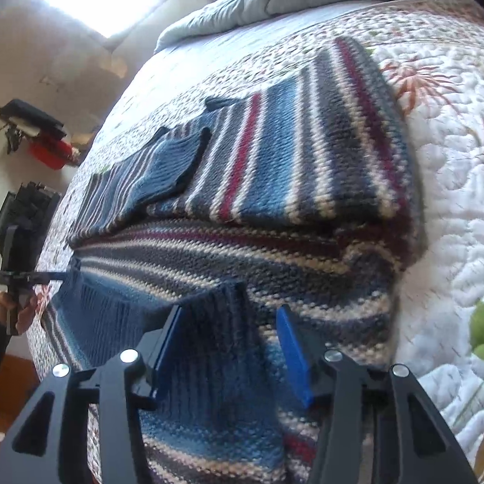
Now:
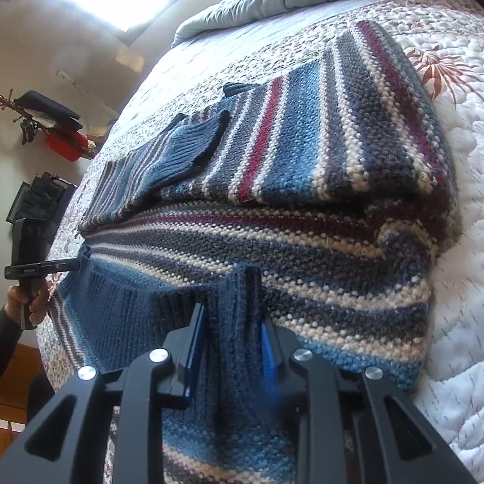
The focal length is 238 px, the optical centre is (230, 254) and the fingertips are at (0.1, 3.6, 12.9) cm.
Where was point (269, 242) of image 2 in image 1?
[248, 259]
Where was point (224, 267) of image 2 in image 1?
[208, 282]
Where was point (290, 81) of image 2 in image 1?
[268, 99]
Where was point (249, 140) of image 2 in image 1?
[229, 159]
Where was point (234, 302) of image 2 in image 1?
[229, 315]
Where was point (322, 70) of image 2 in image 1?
[299, 89]
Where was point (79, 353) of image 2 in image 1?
[75, 363]
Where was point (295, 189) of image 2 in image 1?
[270, 213]
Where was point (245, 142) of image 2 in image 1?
[225, 161]
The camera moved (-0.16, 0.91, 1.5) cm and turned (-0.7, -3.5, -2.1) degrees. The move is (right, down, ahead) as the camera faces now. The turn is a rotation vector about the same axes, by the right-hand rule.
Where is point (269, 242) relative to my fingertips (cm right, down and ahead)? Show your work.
Match in image 1: (248, 259)
Lens distortion: small
With the camera's turn undone = (248, 259) rotated by (0.7, 3.5, 2.1) degrees = (263, 257)
Disparity in y = 257 - 242 = 15 px
Pixels from centre = 257 - 254 = 3 px
Depth = (focal length × move down - pixels from centre × move ahead) / disparity = (238 × 0.91 - 3 × 1.5) / 15 = (216.58 - 4.5) / 15 = 212.08 / 15 = 14.1 cm
Right of the camera = (x - centre x) × depth / focal length = (269 - 230) × 14.1 / 238 = 2.3 cm
Down from the camera = (y - centre y) × depth / focal length = (242 - 254) × 14.1 / 238 = -0.7 cm
Offset = (right, down, depth) - fingertips = (2.3, -0.7, 14.1) - (0.1, 3.6, 12.9) = (2.2, -4.3, 1.2) cm
Is that point where the fingertips would close? no
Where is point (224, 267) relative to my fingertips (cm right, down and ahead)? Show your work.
Match in image 1: (208, 282)
Lens distortion: too large to triangulate
Estimated depth ≈ 14.6 cm
Right of the camera = (x - centre x) × depth / focal length = (224 - 230) × 14.6 / 238 = -0.4 cm
Down from the camera = (y - centre y) × depth / focal length = (267 - 254) × 14.6 / 238 = 0.8 cm
Offset = (right, down, depth) - fingertips = (-0.4, 0.8, 14.6) - (0.1, 3.6, 12.9) = (-0.5, -2.8, 1.7) cm
Is that point where the fingertips would close? no
